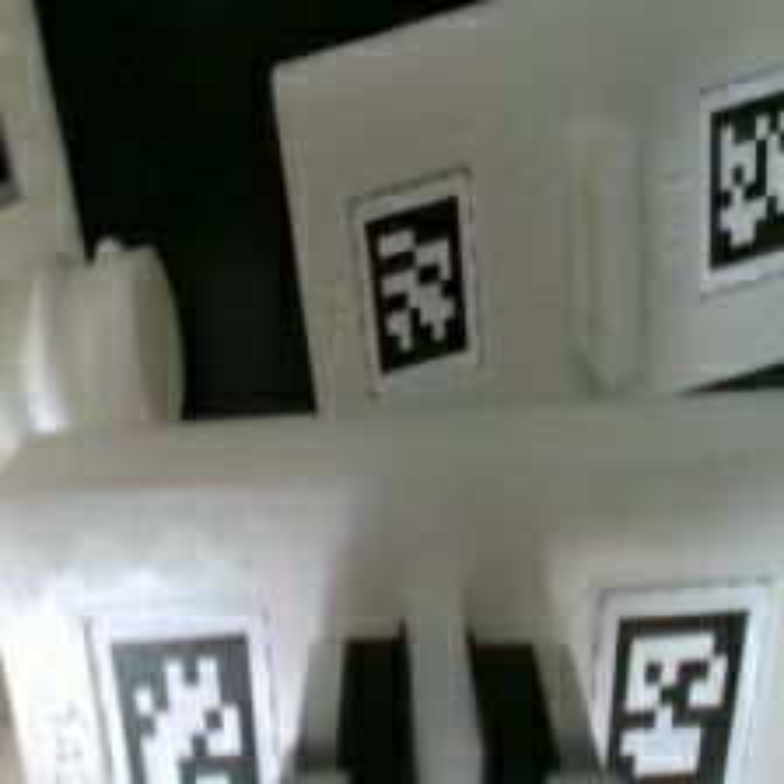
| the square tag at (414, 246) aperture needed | 25 mm |
